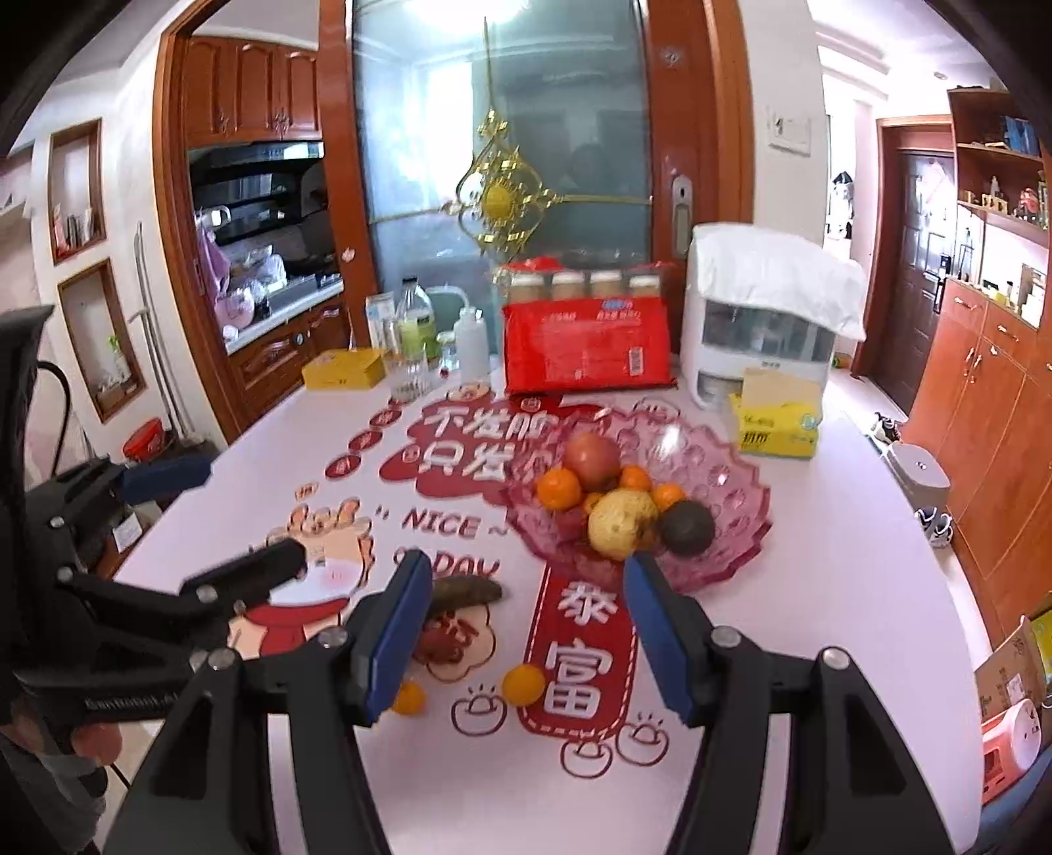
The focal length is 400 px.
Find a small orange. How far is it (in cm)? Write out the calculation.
Pixel: (560, 491)
Edge pixels: (538, 500), (578, 480)
Apparent size = sqrt((578 - 538)^2 + (500 - 480)^2) = 45 px
Actual size: about 4.5 cm
Distance = focal length * actual size / apparent size = 400 * 4.5 / 45 = 40.0 cm
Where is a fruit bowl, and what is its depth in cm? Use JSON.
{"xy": [677, 452], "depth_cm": 47.2}
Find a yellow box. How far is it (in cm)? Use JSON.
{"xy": [783, 431], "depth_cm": 48.1}
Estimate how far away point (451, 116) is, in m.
0.586
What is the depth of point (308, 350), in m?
1.649
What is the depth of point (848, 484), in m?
0.444
